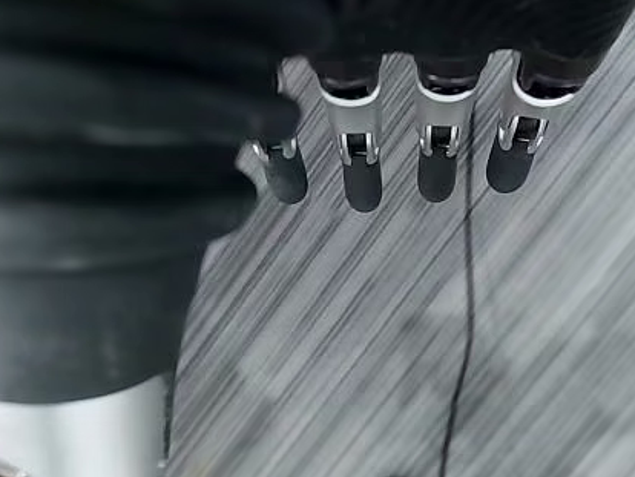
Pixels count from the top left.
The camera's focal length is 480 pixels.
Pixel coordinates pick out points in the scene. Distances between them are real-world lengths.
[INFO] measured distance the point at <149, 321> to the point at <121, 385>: 12 millimeters.
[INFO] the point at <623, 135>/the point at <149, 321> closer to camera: The point at <149, 321>.
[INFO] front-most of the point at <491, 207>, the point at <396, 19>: The point at <396, 19>.
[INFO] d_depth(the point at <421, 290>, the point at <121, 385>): 518 millimeters.
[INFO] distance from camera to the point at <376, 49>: 81 millimeters.
